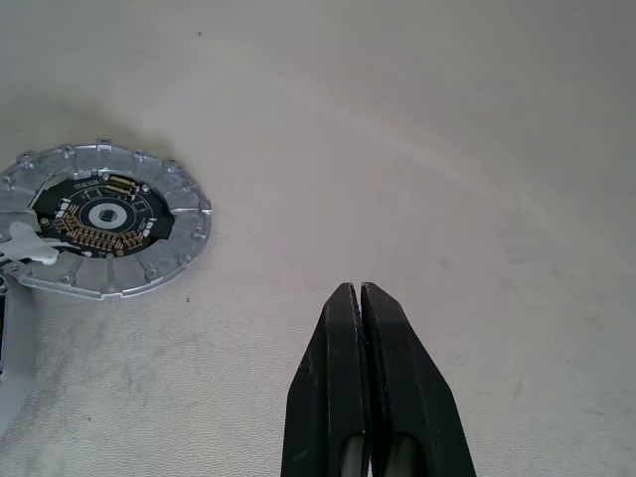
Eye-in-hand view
Prompt: What's the distance to pixel x=359, y=413 from the camera position? Answer in a sentence.
Response: The range from the camera to pixel x=359, y=413 is 2.5 inches.

Prompt: What is the distance between pixel x=336, y=319 and pixel x=334, y=426, measured point to point? Answer in a sentence.
Response: The segment joining pixel x=336, y=319 and pixel x=334, y=426 has a length of 1.0 inches.

Prompt: What's the z-distance of pixel x=101, y=138 from the camera? Answer in a sentence.
Response: The estimated depth of pixel x=101, y=138 from the camera is 8.5 inches.

Prompt: Pixel x=64, y=165 — depth? Answer in a sentence.
Response: Seen from the camera, pixel x=64, y=165 lies at a depth of 7.2 inches.

Prompt: Find the depth of pixel x=334, y=426. Answer in a sentence.
Response: Along the camera's viewing axis, pixel x=334, y=426 is 2.4 inches out.

Prompt: what's the real distance pixel x=336, y=358 to pixel x=64, y=165
Answer in a sentence.
Response: The distance of pixel x=336, y=358 from pixel x=64, y=165 is about 6.9 inches.

